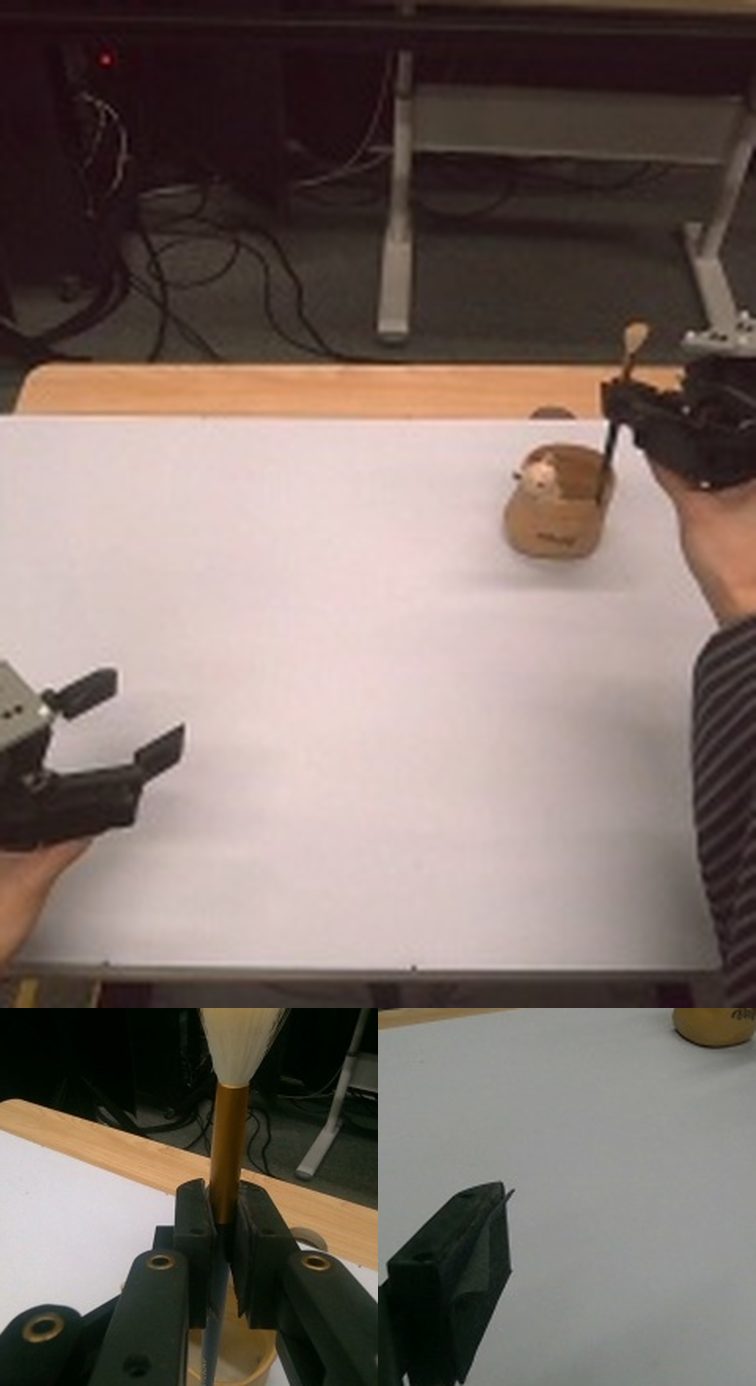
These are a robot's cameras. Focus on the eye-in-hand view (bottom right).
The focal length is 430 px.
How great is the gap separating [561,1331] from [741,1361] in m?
0.075

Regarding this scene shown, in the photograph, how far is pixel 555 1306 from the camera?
0.186 metres

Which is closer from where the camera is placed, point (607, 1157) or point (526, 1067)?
point (607, 1157)

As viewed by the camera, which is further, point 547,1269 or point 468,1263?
point 547,1269

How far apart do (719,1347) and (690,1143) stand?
146mm

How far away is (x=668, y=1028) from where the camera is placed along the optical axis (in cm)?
42.6

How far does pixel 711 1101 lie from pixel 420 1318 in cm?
30.2

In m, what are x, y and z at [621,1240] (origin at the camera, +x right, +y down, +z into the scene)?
(0.028, 0.022, 0.216)

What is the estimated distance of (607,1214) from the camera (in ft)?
0.750

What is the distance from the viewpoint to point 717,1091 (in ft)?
1.099

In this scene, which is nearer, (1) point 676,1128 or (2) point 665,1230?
(2) point 665,1230

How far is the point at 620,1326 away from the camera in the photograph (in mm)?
180

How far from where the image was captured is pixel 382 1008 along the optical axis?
1580 millimetres

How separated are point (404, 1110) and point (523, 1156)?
9.4 cm

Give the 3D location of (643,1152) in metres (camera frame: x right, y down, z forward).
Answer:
(0.050, -0.029, 0.271)

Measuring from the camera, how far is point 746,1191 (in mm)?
247

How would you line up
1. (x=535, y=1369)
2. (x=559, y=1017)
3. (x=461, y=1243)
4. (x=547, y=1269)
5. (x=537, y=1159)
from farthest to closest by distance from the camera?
(x=559, y=1017) > (x=537, y=1159) > (x=547, y=1269) > (x=535, y=1369) > (x=461, y=1243)

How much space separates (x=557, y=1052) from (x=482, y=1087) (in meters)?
0.087

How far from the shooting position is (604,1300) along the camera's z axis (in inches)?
7.44

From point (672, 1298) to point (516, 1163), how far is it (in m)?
0.122

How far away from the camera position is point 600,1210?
23.1cm

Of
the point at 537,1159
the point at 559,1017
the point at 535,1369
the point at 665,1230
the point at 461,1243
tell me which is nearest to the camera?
the point at 461,1243

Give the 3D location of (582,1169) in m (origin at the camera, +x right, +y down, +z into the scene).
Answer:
(0.010, -0.016, 0.256)
